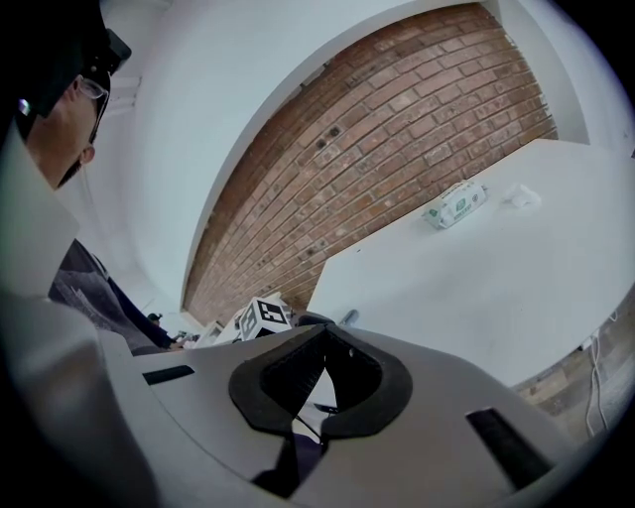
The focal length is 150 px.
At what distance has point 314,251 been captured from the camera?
2.614ft

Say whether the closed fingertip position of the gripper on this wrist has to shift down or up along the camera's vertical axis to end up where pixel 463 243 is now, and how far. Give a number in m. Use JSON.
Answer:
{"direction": "up", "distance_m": 0.072}

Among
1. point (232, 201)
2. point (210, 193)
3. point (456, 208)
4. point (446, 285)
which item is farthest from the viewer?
point (232, 201)

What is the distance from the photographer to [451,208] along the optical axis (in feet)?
1.007

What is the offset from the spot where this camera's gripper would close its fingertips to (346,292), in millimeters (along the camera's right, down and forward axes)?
(78, 70, 340)

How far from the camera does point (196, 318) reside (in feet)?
8.931

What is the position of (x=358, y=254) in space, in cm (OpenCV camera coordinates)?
(13.8, 1.1, 58.0)

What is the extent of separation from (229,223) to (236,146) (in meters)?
0.514

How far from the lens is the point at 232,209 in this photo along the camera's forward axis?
79.4 centimetres

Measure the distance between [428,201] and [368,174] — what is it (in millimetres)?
267

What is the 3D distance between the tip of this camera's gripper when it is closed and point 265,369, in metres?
0.060

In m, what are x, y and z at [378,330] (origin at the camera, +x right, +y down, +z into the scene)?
(0.110, 0.159, 0.272)

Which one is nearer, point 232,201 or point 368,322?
point 368,322

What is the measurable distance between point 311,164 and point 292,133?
0.501 ft

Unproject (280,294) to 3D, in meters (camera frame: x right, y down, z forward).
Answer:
(-0.275, 0.271, 0.922)

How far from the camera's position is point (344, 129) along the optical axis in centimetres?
46.7

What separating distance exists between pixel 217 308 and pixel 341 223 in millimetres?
2056

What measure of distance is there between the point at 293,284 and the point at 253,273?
1.066ft

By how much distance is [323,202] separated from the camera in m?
0.644

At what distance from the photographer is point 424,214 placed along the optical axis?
0.409m

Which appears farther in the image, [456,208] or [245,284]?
[245,284]

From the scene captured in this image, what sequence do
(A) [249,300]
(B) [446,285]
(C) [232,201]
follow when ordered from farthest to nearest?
1. (A) [249,300]
2. (C) [232,201]
3. (B) [446,285]

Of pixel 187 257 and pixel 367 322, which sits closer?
pixel 367 322

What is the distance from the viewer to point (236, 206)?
2.542 feet

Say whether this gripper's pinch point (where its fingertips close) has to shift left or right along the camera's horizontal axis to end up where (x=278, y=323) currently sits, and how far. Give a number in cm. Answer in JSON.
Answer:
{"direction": "left", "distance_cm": 6.4}

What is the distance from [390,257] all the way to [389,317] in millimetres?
203

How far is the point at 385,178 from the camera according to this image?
525mm
